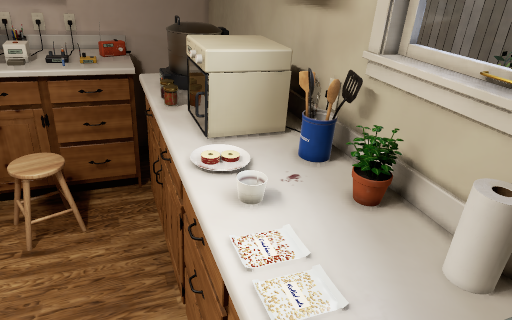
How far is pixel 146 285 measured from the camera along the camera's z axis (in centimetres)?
199.6

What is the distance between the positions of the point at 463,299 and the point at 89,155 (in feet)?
7.82

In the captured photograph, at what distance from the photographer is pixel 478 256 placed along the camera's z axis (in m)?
0.80

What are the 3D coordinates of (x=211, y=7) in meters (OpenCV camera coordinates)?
(-0.346, -1.186, 2.952)

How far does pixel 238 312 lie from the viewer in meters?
0.78

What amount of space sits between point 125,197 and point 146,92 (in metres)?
1.02

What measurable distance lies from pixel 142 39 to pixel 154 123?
123.8 cm

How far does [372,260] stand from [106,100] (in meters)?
2.08

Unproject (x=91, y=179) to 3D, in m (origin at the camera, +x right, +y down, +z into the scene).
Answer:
(-1.159, 0.137, 2.675)

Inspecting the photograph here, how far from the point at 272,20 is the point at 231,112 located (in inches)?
29.66

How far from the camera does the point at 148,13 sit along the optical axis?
2.88 meters

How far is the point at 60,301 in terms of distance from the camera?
6.123 feet

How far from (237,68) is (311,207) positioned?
0.60 metres

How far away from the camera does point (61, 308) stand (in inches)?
72.03

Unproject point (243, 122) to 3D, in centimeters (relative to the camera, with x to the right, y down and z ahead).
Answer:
(-4.9, -14.8, 150.1)

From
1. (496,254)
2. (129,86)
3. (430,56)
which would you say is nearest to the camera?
(496,254)

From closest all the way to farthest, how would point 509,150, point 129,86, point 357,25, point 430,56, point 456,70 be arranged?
point 509,150
point 456,70
point 430,56
point 357,25
point 129,86

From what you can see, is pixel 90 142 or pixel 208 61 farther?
pixel 90 142

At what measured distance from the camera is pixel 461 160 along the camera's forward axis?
99.1cm

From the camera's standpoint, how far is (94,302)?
1.88 metres

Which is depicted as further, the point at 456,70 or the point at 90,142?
the point at 90,142

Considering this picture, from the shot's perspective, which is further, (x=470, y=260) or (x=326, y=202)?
(x=326, y=202)

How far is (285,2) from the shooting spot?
1.80m
